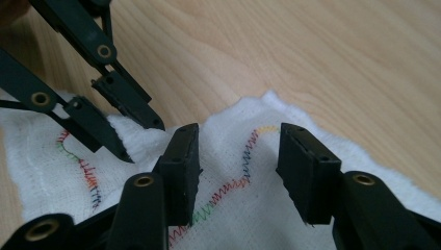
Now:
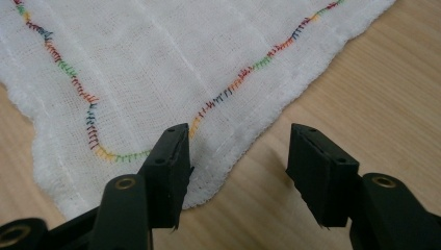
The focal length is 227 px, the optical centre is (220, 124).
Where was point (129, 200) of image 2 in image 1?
on the gripper
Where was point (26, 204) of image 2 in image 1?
out of view
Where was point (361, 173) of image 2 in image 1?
on the gripper
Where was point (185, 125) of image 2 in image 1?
on the gripper
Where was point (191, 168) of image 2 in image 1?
on the gripper
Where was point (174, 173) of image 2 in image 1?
on the gripper
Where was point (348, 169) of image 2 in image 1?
on the gripper
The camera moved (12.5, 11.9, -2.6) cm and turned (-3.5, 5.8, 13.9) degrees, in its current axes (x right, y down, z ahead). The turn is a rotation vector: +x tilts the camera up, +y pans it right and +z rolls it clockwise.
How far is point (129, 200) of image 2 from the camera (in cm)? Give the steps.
Match in image 1: it moves with the camera, so can't triangulate
Depth ≈ 5.7 cm
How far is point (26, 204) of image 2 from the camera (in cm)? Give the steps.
Match in image 1: out of view, so can't triangulate
Depth ≈ 9.9 cm
